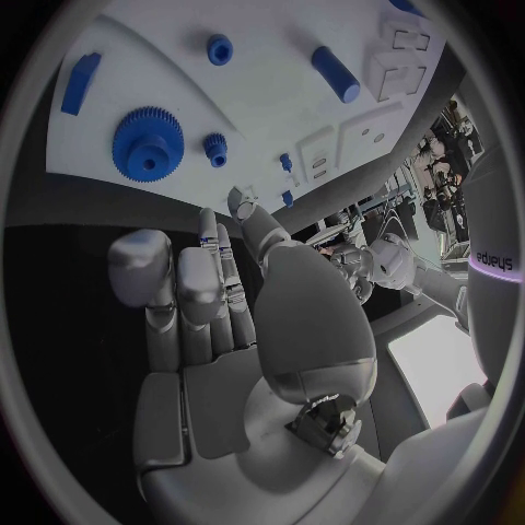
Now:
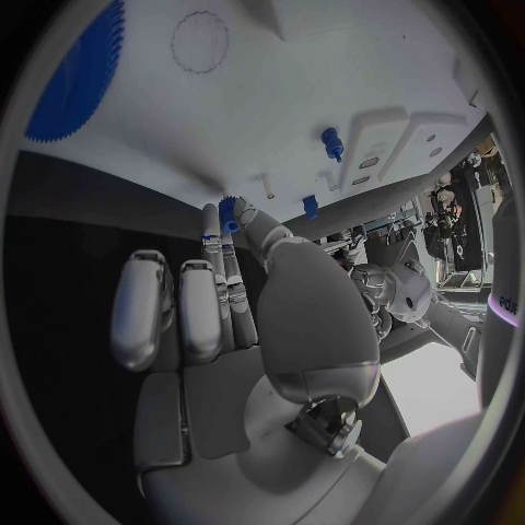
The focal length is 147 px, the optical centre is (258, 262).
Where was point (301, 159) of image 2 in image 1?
[271, 173]
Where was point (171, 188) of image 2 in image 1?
[198, 202]
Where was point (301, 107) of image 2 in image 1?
[262, 152]
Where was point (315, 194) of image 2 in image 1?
[289, 189]
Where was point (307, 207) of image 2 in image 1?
[285, 200]
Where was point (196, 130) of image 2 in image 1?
[212, 173]
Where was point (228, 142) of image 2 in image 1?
[228, 175]
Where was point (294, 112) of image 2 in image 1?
[259, 154]
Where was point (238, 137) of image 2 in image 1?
[233, 172]
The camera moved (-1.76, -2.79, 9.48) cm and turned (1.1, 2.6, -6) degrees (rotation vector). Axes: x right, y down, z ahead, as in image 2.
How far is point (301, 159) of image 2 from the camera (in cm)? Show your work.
In image 1: (271, 173)
Lens distortion: too large to triangulate
Estimated depth ~ 11.9 cm
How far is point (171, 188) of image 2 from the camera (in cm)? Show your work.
In image 1: (198, 202)
Lens distortion: too large to triangulate
Estimated depth ~ 10.7 cm
